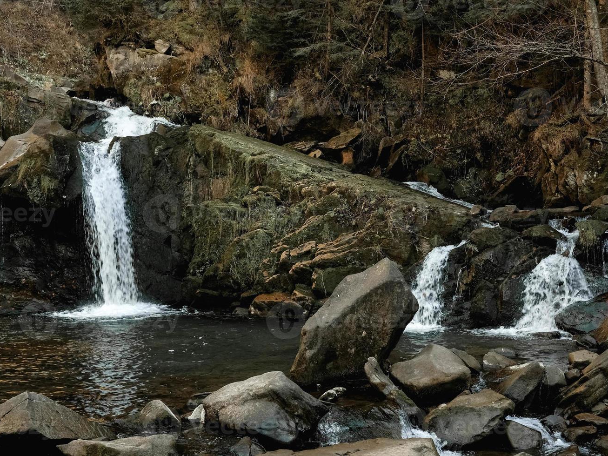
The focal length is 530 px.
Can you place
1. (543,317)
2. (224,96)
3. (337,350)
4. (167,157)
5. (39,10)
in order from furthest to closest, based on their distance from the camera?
1. (39,10)
2. (224,96)
3. (167,157)
4. (543,317)
5. (337,350)

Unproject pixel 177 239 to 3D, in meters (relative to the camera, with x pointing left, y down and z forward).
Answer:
(3.04, 0.27, 12.90)

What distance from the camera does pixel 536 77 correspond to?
1439 cm

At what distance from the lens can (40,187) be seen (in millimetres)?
11977

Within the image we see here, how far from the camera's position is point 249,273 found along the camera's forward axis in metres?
11.7

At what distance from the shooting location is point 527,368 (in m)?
5.79

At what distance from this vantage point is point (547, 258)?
32.4 feet

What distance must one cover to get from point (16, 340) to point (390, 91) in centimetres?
1211

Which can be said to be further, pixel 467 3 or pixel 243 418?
pixel 467 3

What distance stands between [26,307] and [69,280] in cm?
107

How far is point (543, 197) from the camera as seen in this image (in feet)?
42.7

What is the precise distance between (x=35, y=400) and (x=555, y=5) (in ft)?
48.6

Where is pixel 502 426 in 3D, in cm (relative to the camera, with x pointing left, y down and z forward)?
(-190, 190, 504)

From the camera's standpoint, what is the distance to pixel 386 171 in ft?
49.0

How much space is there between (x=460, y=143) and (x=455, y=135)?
32 centimetres

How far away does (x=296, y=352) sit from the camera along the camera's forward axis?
7.88 metres

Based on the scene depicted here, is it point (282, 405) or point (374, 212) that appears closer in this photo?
point (282, 405)

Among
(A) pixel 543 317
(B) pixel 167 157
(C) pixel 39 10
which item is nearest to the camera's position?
(A) pixel 543 317

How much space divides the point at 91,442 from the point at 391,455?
2384mm

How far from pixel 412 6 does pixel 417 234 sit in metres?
8.19

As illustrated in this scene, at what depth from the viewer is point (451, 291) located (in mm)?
10187

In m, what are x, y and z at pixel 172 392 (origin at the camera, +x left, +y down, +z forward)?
(1.52, 1.91, 6.21)

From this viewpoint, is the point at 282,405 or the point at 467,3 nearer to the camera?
the point at 282,405
